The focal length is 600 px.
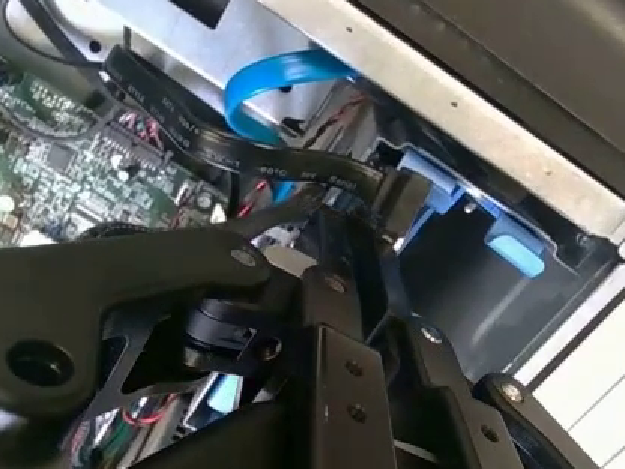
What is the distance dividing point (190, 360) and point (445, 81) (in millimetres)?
81

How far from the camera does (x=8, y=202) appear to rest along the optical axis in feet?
1.01

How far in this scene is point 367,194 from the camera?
13.5cm

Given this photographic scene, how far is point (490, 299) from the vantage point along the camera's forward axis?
0.672ft

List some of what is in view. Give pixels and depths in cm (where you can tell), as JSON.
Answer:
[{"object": "black wire connector", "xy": [397, 194]}, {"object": "blue carrier", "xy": [511, 244], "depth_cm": 15.4}, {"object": "blue flat wire", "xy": [283, 80]}]

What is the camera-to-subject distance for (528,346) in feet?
0.55

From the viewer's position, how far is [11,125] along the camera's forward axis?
29.7cm

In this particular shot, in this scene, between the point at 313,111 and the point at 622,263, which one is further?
the point at 313,111

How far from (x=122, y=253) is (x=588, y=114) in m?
0.10

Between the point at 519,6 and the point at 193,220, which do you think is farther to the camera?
the point at 193,220

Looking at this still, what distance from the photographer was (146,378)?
0.329ft

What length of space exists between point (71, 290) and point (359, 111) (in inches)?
4.92

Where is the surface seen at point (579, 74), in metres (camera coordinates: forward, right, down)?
(0.131, 0.058, -0.035)

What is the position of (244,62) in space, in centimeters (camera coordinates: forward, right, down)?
(20.2, -2.3, -5.7)

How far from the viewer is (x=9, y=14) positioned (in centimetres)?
28.9

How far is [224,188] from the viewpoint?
0.30 metres

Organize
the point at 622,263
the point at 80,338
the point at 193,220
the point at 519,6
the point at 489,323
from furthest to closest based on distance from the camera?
the point at 193,220, the point at 489,323, the point at 622,263, the point at 519,6, the point at 80,338

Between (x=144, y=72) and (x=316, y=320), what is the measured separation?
0.08 m
